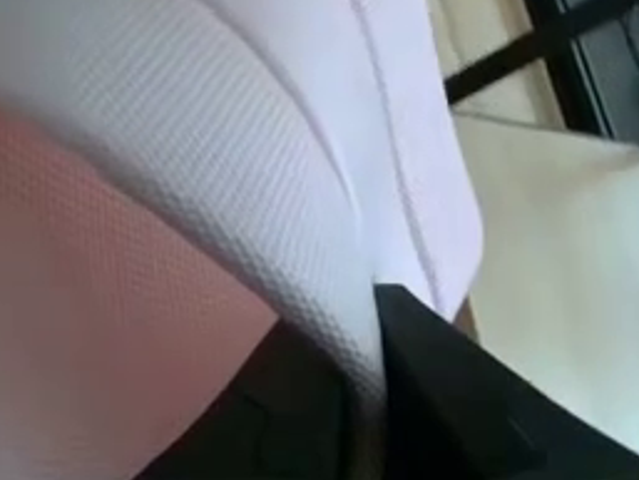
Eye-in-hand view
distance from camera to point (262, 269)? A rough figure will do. 8 centimeters
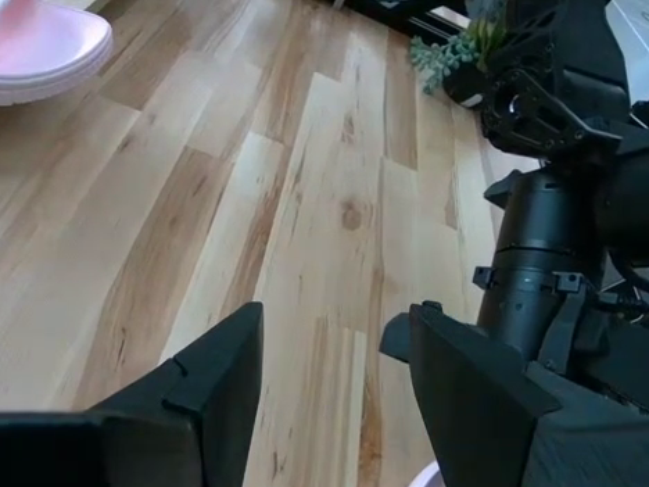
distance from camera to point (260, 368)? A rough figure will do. 10 centimeters
